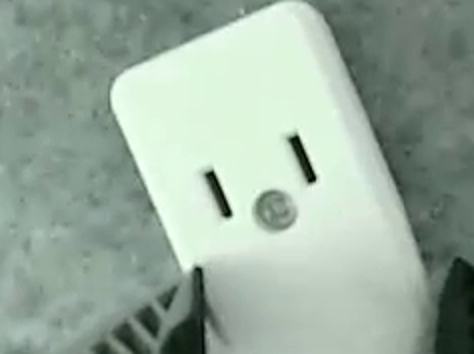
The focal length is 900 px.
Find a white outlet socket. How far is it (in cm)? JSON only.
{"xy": [261, 167], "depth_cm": 11.7}
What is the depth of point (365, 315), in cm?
11.8
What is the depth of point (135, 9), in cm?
13.7
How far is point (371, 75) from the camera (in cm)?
13.4
